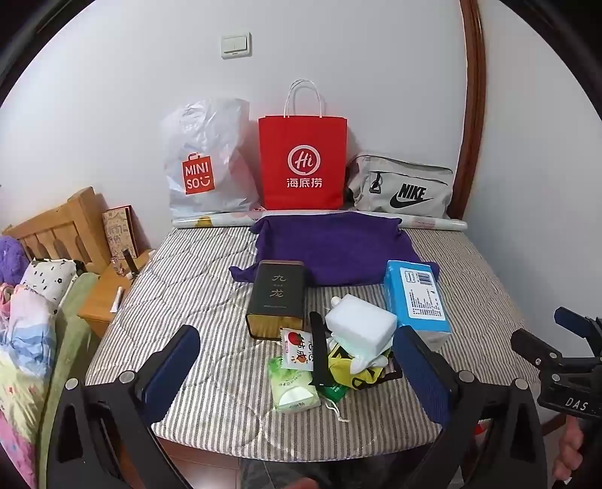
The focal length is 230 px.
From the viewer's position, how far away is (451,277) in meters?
0.448

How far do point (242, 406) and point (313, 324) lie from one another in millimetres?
160

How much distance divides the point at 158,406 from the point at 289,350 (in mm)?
228

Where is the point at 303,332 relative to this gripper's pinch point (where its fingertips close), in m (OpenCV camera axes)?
(0.009, 0.064, 0.181)

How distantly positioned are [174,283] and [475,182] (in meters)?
0.992

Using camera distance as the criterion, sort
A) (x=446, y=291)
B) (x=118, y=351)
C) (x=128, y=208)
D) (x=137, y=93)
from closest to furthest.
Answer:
(x=118, y=351), (x=446, y=291), (x=137, y=93), (x=128, y=208)

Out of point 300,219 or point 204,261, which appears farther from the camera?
point 300,219

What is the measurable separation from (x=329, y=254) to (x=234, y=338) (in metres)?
0.270

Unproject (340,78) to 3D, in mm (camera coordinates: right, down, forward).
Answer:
(127, -537, 513)

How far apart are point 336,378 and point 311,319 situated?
105 millimetres

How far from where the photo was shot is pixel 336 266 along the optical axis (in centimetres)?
46.7

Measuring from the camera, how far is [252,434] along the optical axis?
222mm

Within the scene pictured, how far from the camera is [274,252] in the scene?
0.501 metres

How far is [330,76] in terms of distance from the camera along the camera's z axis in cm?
51.0

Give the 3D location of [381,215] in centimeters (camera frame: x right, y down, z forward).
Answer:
(22.4, -12.4, 58.2)

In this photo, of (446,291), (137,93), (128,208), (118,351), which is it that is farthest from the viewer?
(128,208)

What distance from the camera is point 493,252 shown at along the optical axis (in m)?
0.579

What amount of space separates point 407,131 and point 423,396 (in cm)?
78.9

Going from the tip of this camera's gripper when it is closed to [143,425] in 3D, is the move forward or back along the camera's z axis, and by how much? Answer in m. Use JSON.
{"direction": "back", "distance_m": 0.088}

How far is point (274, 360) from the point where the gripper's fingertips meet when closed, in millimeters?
184

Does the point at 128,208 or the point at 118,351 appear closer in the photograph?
the point at 118,351

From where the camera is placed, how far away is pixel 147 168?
0.638m

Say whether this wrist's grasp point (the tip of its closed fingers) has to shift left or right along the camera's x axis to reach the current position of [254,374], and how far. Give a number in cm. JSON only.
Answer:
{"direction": "left", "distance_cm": 6.0}

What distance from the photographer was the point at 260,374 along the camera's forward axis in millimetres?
292

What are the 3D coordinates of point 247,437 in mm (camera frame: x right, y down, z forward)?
(-61, 216, 218)

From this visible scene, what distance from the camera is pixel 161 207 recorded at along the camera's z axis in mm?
733
